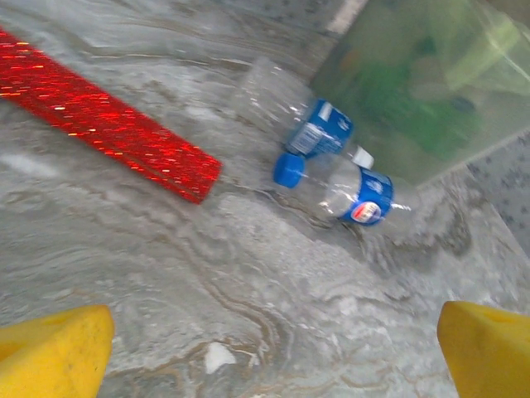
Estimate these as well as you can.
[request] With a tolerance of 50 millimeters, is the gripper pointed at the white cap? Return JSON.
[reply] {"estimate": false}
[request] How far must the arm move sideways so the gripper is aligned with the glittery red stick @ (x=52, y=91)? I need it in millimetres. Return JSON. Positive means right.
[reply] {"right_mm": -144}
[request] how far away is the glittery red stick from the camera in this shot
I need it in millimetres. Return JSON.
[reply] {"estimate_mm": 209}
